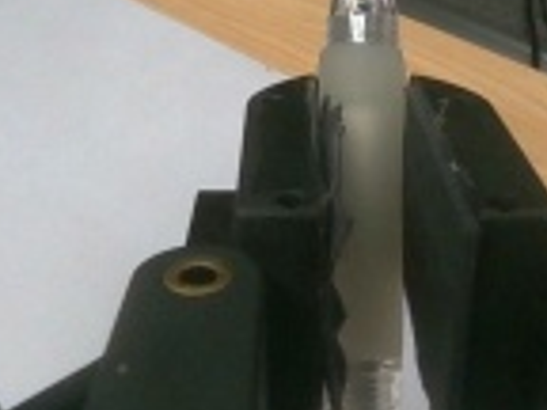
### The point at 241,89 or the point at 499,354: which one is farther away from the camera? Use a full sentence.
Of the two, the point at 241,89 and the point at 499,354, the farther is the point at 241,89.

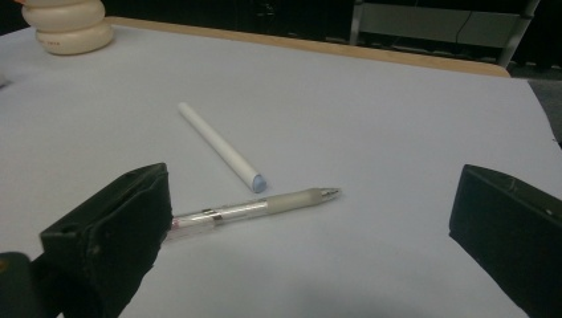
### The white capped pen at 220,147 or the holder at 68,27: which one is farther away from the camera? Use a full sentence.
Of the two, the white capped pen at 220,147 and the holder at 68,27, the farther is the holder.

